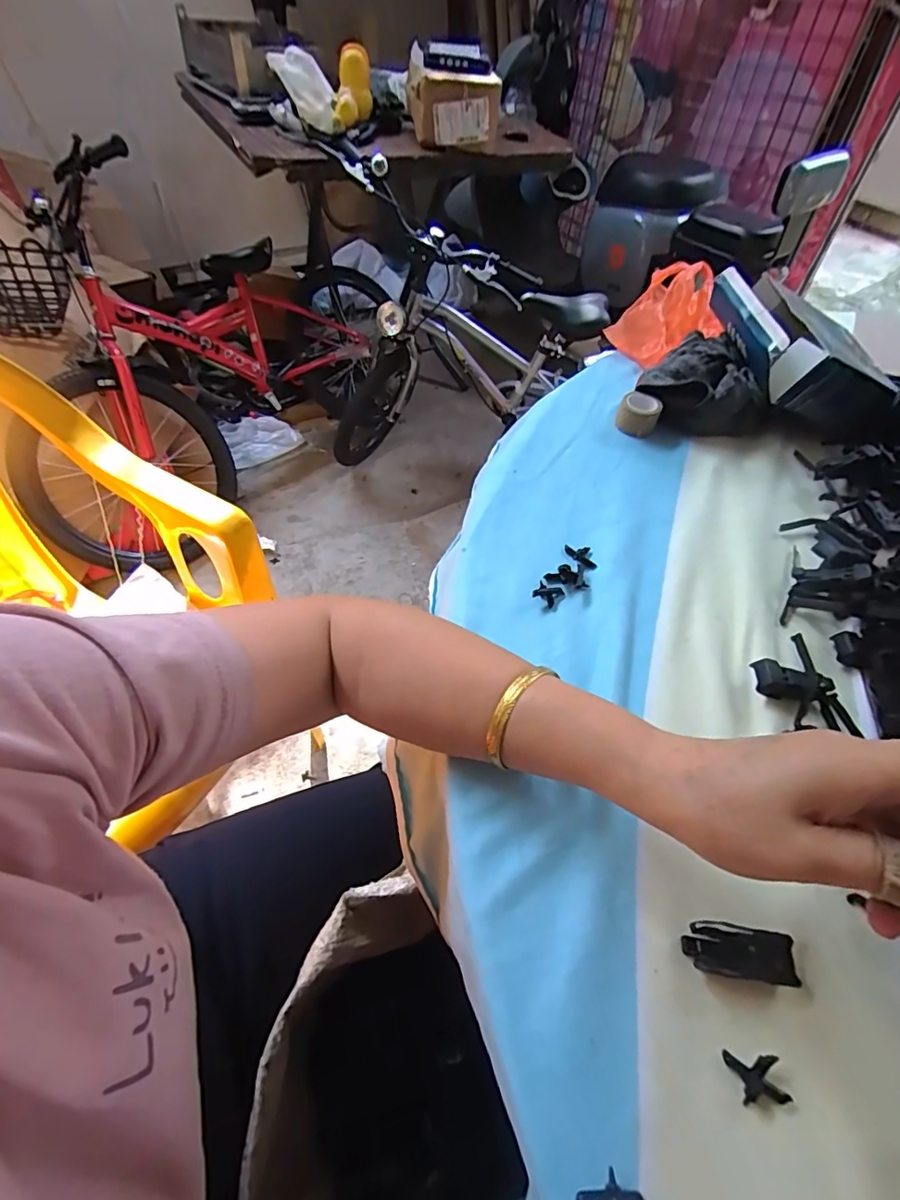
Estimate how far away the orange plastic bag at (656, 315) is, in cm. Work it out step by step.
Endpoints: (603, 335), (713, 283)
True size ≈ 13.7 cm
Apparent size = sqrt((713 - 603)^2 + (335 - 283)^2) = 122 px
Focal length ≈ 520 px
Distance = focal length * true size / apparent size = 520 * 13.7 / 122 = 58.4 cm
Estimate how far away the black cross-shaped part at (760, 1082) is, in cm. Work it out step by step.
Endpoints: (722, 1051), (791, 1102)
True size ≈ 3.7 cm
Apparent size = sqrt((791 - 722)^2 + (1102 - 1051)^2) = 86 px
Distance = focal length * true size / apparent size = 520 * 3.7 / 86 = 22.4 cm
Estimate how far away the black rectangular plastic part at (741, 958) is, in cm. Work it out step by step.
Endpoints: (680, 940), (794, 962)
True size ≈ 5.5 cm
Apparent size = sqrt((794 - 680)^2 + (962 - 940)^2) = 116 px
Distance = focal length * true size / apparent size = 520 * 5.5 / 116 = 24.7 cm
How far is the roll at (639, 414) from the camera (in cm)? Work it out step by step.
Endpoints: (646, 393), (629, 436)
True size ≈ 4.4 cm
Apparent size = sqrt((646 - 629)^2 + (436 - 393)^2) = 46 px
Distance = focal length * true size / apparent size = 520 * 4.4 / 46 = 49.7 cm
